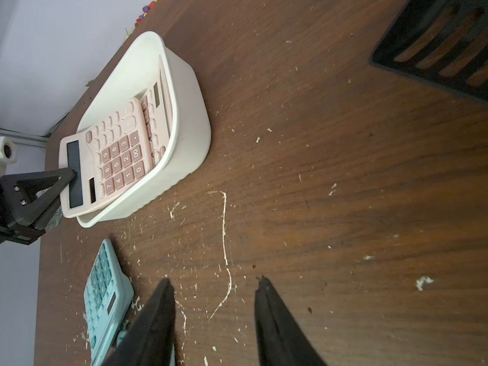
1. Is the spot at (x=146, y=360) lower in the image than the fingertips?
Yes.
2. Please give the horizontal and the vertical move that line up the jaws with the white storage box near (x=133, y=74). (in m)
0.11 metres to the left and 0.05 metres up, then it's aligned.
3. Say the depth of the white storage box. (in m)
Around 0.30 metres.
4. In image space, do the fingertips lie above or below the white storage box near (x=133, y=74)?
In the frame, the fingertips are below the white storage box near (x=133, y=74).
